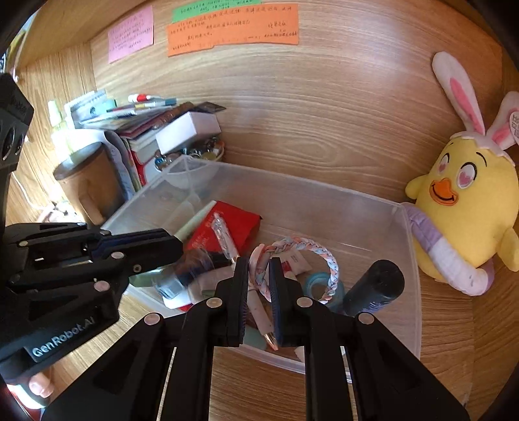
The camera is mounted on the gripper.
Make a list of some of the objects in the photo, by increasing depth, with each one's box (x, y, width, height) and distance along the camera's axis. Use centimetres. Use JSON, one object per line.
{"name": "black cylindrical bottle", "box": [343, 260, 61, 57], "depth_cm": 9.0}
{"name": "white pen", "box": [211, 212, 68, 138], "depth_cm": 13.9}
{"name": "blue tape roll", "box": [303, 272, 42, 36], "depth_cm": 16.7}
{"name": "clear plastic bin", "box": [103, 156, 318, 217], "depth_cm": 19.8}
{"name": "red box", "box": [186, 201, 75, 55], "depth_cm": 20.7}
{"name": "white box", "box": [156, 112, 65, 42], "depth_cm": 23.3}

